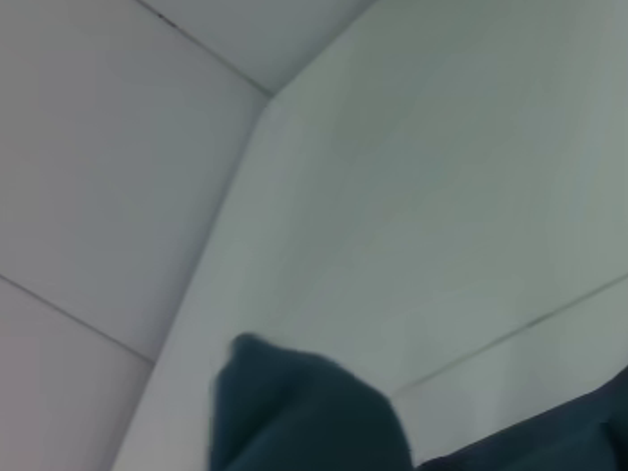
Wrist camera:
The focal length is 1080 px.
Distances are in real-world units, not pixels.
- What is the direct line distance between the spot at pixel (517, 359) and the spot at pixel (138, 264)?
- 0.669 metres
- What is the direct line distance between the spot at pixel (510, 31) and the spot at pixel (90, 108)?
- 0.531 metres
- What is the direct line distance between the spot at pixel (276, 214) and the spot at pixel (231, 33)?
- 0.295 metres
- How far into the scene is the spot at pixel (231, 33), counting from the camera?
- 1.248 metres
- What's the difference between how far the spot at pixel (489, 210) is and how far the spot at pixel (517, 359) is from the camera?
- 0.120 metres
